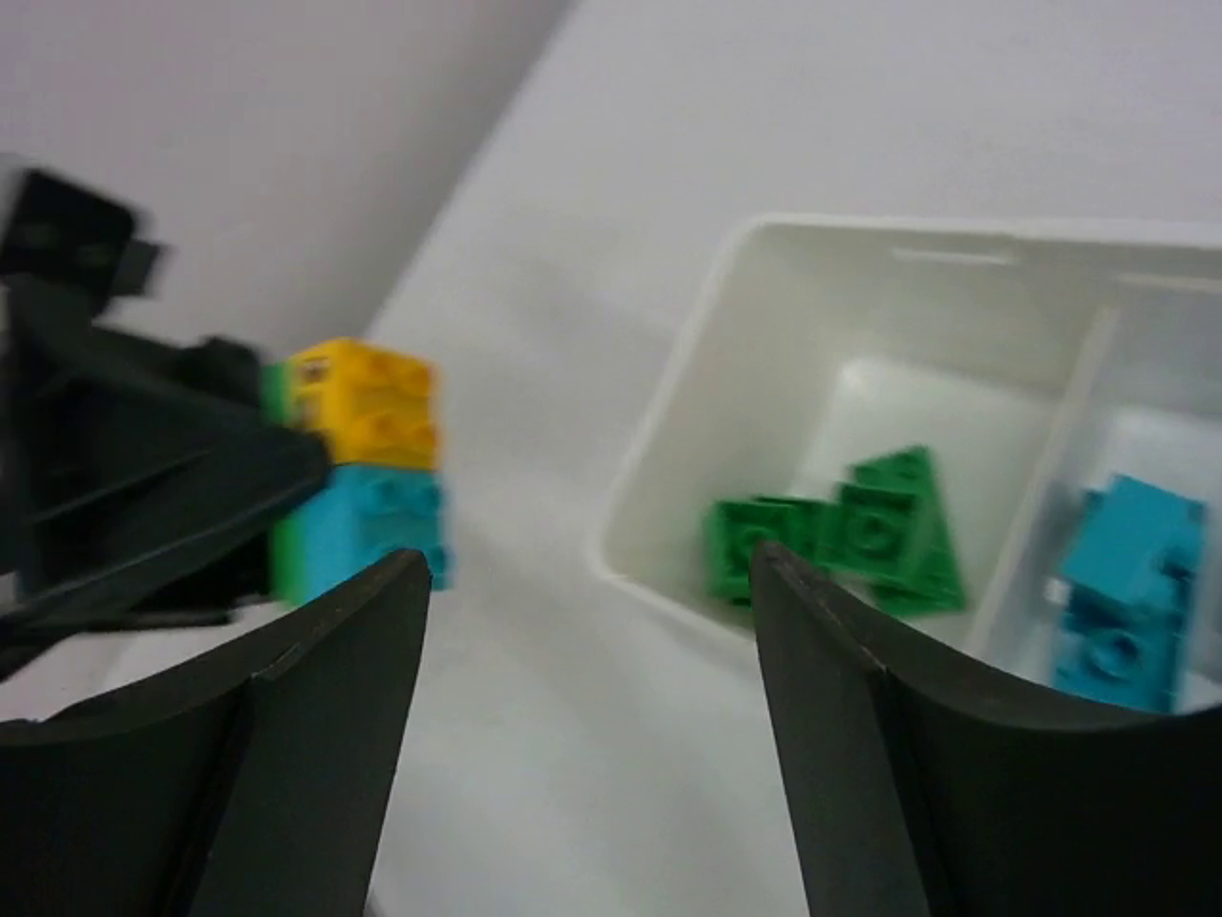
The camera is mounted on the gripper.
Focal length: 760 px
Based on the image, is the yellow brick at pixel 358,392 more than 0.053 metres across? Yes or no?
no
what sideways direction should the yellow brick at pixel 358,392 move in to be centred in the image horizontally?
right
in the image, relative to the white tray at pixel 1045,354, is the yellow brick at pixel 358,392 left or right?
left
